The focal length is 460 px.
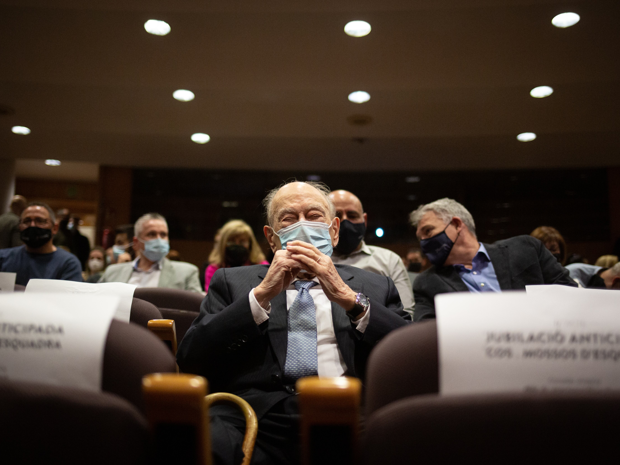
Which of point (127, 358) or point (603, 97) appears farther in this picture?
point (603, 97)

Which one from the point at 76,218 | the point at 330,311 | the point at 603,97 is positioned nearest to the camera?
the point at 330,311

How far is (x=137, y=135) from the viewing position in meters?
6.70

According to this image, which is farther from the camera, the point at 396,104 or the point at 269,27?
the point at 396,104

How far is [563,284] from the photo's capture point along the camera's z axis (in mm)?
2426

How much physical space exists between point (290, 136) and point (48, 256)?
3.90 metres

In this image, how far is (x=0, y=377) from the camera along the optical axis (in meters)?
0.79

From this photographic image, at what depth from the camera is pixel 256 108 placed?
5.65 m

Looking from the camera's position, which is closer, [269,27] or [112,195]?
[269,27]

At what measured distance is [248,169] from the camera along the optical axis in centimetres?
853

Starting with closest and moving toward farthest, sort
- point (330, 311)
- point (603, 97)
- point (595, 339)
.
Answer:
point (595, 339)
point (330, 311)
point (603, 97)

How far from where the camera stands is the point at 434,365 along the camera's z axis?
843mm

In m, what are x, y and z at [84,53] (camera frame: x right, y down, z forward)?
(-2.12, -1.68, 4.37)

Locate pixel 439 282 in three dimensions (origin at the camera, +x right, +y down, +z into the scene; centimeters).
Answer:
(72, 28, 258)

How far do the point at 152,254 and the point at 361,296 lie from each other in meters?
2.77

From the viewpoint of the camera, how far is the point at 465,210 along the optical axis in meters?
2.92

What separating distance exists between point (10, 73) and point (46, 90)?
1.39 ft

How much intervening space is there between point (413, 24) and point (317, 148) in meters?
3.46

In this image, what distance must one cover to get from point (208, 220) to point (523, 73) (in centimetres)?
591

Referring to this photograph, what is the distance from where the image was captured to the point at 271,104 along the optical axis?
5517 millimetres

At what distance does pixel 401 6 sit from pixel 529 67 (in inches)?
65.1

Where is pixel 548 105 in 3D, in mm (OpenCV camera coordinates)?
(2764, -1471, 5366)

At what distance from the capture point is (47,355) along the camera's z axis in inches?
31.1
